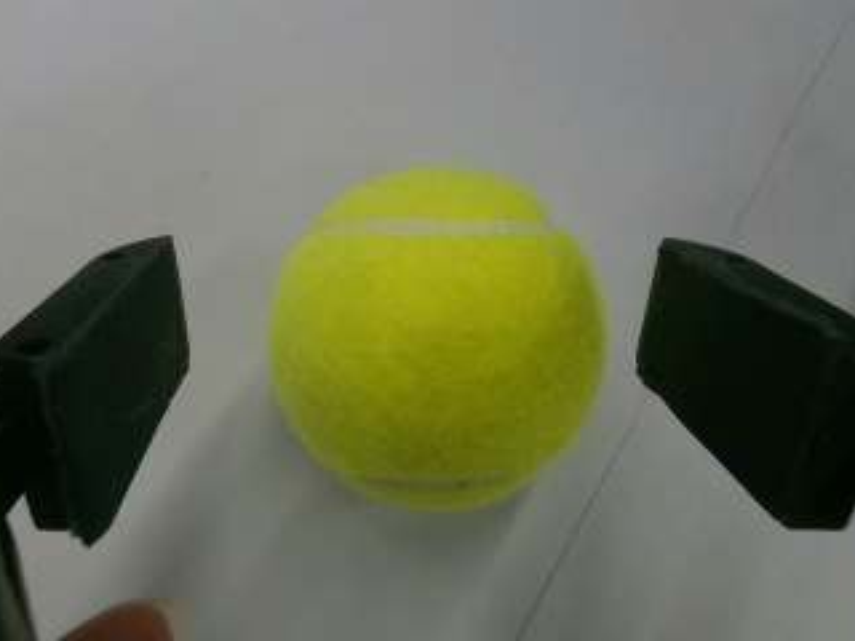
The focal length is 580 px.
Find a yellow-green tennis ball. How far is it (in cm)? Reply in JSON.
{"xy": [436, 319], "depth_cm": 8.8}
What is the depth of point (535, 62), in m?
0.198
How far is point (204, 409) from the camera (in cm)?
13.9
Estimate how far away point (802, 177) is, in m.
0.199
